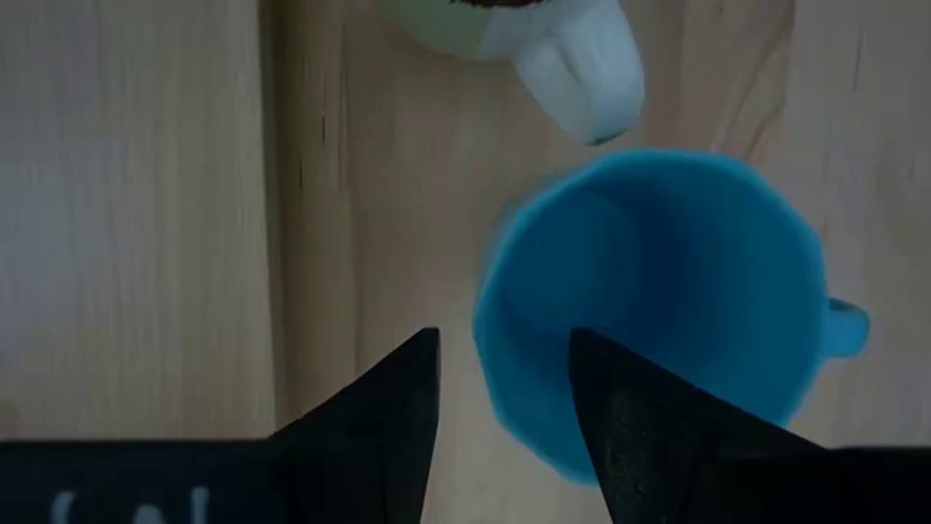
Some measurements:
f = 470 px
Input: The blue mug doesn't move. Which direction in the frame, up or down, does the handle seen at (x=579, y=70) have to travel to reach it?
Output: Down.
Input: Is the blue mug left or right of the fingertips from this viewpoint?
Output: Right.
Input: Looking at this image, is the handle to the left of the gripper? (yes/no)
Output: No.
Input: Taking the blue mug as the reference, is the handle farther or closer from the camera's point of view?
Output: Closer.
